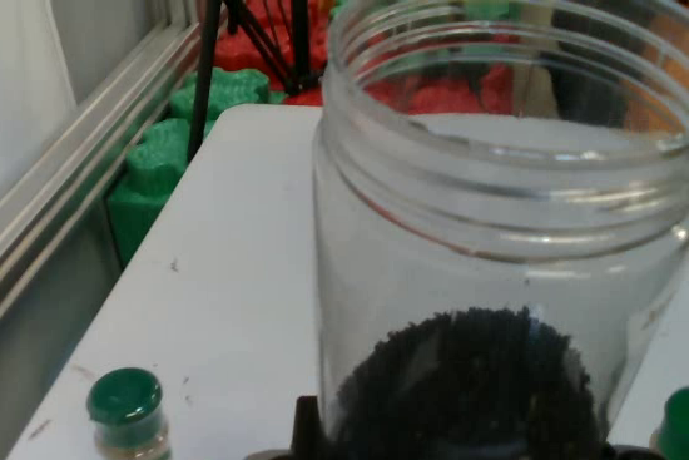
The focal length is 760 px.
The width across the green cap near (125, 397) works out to 3.3 cm.
